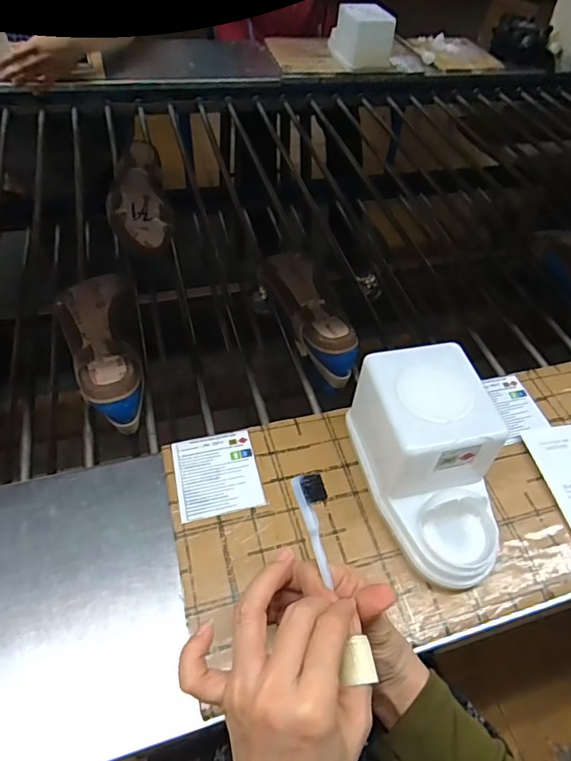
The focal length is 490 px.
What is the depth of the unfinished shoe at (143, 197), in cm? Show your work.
Edge pixels: (134, 139), (160, 251)
Physical size across the view ≈ 18.4 cm
Size in pixels = √((160 - 134)² + (251 - 139)²) = 115 px
Depth = focal length × physical size / size in pixels = 490 × 18.4 / 115 = 78.4 cm
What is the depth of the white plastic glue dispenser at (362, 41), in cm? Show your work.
Edge pixels: (328, 40), (394, 40)
Physical size across the view ≈ 15.8 cm
Size in pixels = 394 - 328 = 66 px
Depth = focal length × physical size / size in pixels = 490 × 15.8 / 66 = 117.3 cm
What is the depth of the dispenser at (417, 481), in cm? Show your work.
Edge pixels: (387, 351), (475, 586)
Physical size across the view ≈ 22.0 cm
Size in pixels = √((475 - 387)² + (586 - 351)²) = 251 px
Depth = focal length × physical size / size in pixels = 490 × 22.0 / 251 = 42.9 cm
